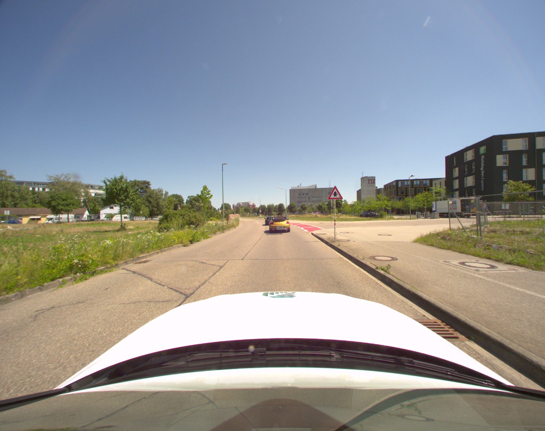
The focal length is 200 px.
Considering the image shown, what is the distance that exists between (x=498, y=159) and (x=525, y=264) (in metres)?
54.5

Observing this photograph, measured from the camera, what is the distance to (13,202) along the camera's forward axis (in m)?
70.0

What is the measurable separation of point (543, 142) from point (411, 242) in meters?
57.2

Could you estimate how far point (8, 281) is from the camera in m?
4.08

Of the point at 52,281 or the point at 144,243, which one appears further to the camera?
the point at 144,243

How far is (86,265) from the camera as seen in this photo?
228 inches

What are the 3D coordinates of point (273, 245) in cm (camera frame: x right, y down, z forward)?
(-12, 149, 972)

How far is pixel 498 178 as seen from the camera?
41121 millimetres

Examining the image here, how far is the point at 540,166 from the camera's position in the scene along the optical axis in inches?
1563

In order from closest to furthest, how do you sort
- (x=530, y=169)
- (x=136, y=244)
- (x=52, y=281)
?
1. (x=52, y=281)
2. (x=136, y=244)
3. (x=530, y=169)

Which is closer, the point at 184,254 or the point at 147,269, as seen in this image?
the point at 147,269

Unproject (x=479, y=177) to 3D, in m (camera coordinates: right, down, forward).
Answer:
(45.07, -8.04, 45.22)

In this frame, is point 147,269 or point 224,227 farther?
point 224,227

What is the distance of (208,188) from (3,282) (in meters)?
24.0

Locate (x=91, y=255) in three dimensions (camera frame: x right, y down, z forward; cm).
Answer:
(-523, 116, 578)

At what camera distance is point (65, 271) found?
5099mm

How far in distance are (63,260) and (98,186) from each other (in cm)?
1693

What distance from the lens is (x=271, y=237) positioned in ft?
44.4

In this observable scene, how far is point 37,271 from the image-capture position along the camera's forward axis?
468 centimetres

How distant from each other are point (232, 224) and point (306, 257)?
65.5 feet

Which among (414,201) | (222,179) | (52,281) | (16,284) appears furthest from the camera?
(414,201)

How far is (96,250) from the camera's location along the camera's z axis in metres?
6.41

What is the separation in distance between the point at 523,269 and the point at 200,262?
8302 millimetres
